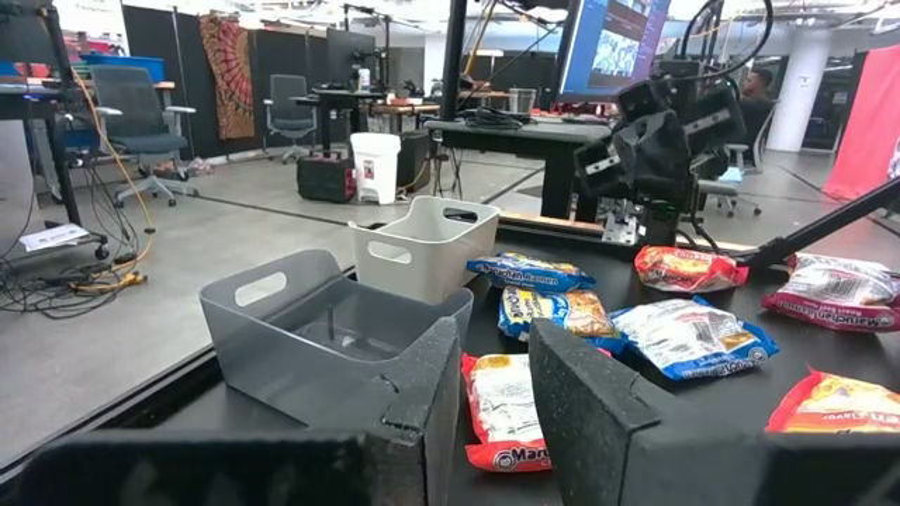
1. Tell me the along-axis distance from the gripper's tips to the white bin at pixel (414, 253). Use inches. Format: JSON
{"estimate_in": 15.0}
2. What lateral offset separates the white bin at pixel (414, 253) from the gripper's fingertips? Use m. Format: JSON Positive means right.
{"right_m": -0.056}
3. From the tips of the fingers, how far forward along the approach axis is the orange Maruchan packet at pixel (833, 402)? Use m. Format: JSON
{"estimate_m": 0.185}
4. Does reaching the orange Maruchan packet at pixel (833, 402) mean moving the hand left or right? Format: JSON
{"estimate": "right"}
